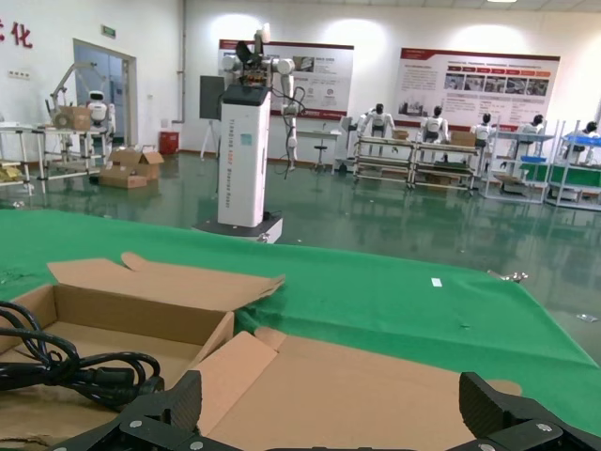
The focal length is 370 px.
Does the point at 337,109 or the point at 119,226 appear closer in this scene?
the point at 119,226

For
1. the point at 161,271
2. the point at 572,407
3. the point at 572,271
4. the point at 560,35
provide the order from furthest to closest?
the point at 560,35 → the point at 572,271 → the point at 161,271 → the point at 572,407

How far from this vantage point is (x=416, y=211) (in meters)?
4.595

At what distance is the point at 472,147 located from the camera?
570.6 centimetres

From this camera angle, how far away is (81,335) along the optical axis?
0.463 metres

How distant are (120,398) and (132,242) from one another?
19.74 inches

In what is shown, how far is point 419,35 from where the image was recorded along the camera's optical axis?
595.1 cm

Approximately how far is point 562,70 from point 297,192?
460.9 centimetres

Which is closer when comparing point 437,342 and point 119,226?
point 437,342

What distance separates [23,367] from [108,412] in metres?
0.091

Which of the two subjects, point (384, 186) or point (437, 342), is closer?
point (437, 342)

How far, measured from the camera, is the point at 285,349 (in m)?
0.458

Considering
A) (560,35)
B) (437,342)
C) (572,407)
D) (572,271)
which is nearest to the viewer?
(572,407)

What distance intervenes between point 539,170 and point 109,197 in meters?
5.887

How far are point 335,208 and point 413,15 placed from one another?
3.788m

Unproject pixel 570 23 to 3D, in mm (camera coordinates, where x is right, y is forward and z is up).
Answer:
(4078, 5542, 3117)

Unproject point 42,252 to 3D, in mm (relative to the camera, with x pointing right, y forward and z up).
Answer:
(-500, 700, -47)

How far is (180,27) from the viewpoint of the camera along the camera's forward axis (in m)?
6.736

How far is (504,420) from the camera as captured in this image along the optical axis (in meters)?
0.117

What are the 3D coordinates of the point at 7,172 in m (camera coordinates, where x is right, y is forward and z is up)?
(-3.151, 3.877, 0.590)

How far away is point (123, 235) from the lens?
82.5 centimetres

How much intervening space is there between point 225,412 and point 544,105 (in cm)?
710.9

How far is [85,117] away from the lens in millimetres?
4734
